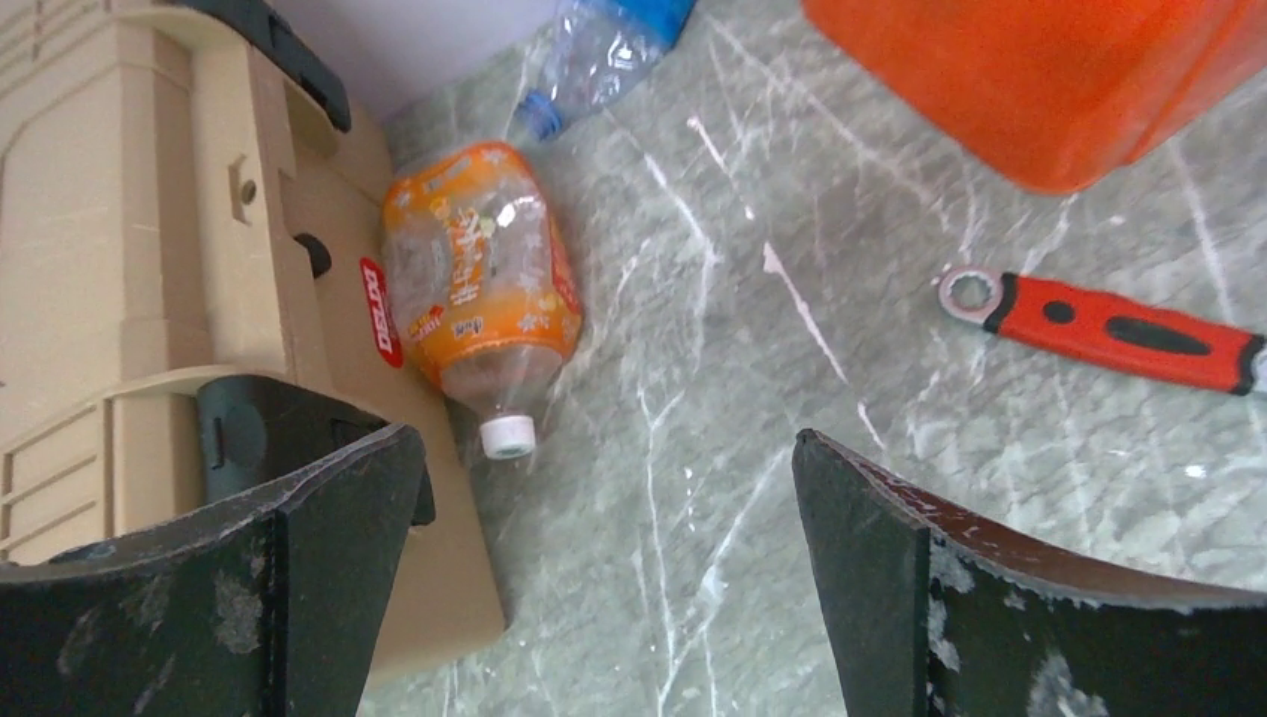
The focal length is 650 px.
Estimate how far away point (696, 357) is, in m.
0.389
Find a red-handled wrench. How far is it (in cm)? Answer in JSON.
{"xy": [1121, 332], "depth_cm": 30.4}
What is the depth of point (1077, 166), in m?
0.322
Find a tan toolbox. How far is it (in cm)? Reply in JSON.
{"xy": [135, 269], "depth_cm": 24.7}
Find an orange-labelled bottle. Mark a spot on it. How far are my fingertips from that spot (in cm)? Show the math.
Where the fingertips would meet: pixel (605, 438), depth ~ 14.9 cm
Orange-labelled bottle: pixel (478, 299), depth ~ 36.5 cm
Forward = object depth - fingertip depth = 36.5 - 14.9 = 21.6 cm
Right of the fingertips ~ -8.0 cm
Down from the fingertips ~ -5.3 cm
Straight-line distance = sqrt(forward**2 + right**2 + down**2) = sqrt(21.6**2 + (-8.0)**2 + (-5.3)**2) = 23.6 cm
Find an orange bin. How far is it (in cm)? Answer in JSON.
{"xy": [1046, 75], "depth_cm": 28.1}
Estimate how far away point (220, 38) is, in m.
0.323
